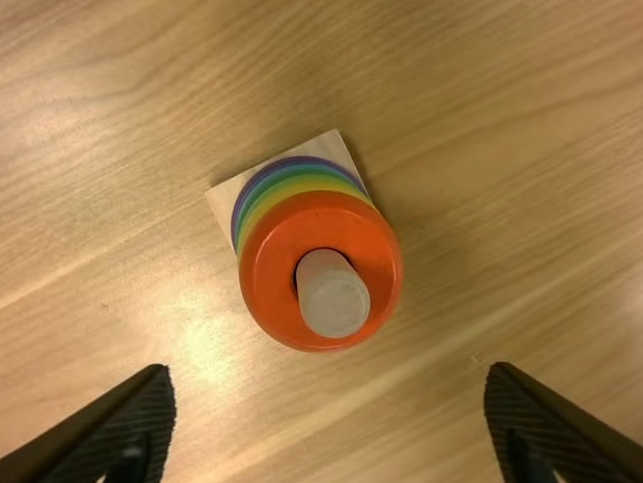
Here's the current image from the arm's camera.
The spot at pixel 255,88 lies at roughly 255 mm from the camera.
The spot at pixel 493,452 lies at roughly 302 mm from the camera.
From where the picture was taken, the spot at pixel 332,443 is about 291 mm away.
The depth of the spot at pixel 66,436 is 62 mm.
Measured from the camera, the spot at pixel 172,195 is 259 mm away.
The spot at pixel 502,139 and the spot at pixel 434,81 are 57 mm apart.
Between the spot at pixel 255,88 and the spot at pixel 172,195, the distance is 80 mm.
